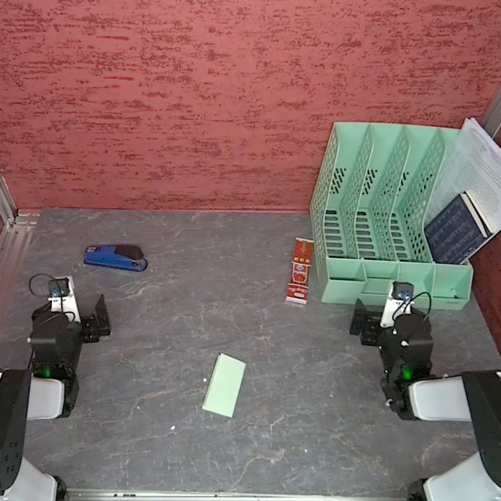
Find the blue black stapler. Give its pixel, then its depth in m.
(113, 256), 1.086 m
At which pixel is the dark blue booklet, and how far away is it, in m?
(454, 232), 1.018 m
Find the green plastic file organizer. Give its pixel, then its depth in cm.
(371, 205), 122.1 cm
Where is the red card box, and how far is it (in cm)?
(298, 284), 106.8 cm
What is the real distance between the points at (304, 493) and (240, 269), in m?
0.508
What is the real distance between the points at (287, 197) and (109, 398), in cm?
70.1
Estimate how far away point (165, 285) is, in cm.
108.6
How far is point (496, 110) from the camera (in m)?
0.996
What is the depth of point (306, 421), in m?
0.884
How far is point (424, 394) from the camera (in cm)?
68.2
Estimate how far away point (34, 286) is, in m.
1.072
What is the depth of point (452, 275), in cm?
102.2
